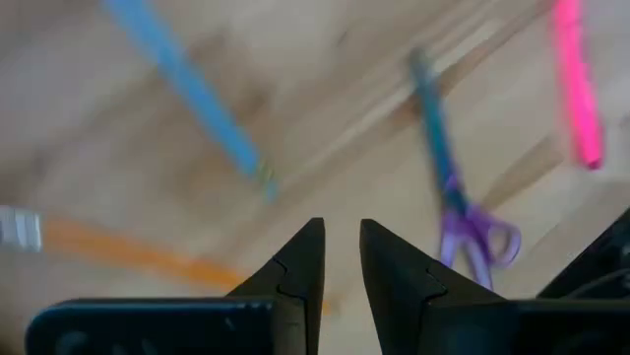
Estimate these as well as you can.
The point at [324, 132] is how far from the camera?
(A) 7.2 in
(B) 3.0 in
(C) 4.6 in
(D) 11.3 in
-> (A) 7.2 in
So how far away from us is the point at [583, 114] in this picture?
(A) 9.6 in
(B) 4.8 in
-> (A) 9.6 in
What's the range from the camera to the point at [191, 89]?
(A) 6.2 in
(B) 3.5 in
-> (A) 6.2 in
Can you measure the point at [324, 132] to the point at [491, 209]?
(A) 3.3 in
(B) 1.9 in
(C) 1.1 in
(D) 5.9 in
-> (D) 5.9 in
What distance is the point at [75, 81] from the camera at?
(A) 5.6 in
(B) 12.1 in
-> (A) 5.6 in
